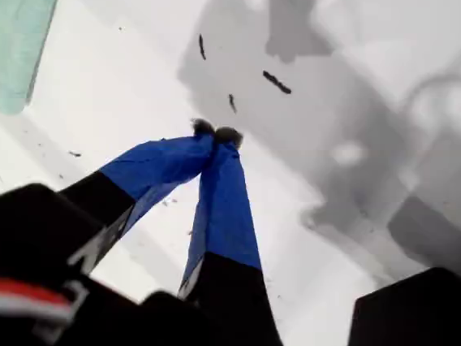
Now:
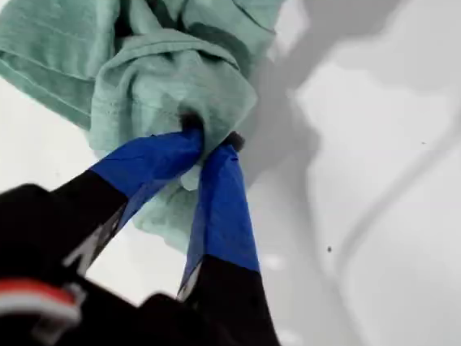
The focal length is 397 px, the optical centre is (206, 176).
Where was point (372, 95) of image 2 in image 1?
out of view
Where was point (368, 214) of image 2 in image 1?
out of view
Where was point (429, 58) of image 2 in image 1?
out of view
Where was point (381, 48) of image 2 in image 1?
out of view
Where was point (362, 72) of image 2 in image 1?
out of view
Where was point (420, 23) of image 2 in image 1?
out of view
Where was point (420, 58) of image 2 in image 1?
out of view
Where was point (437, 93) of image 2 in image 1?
out of view
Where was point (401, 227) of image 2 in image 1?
out of view
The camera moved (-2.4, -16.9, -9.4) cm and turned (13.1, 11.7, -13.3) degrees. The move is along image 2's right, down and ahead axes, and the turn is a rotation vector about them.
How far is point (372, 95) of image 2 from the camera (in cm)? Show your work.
Same point in image 1: out of view, so can't triangulate
Estimated depth ≈ 21.7 cm
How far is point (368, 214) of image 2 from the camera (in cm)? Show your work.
Same point in image 1: out of view, so can't triangulate
Estimated depth ≈ 23.6 cm
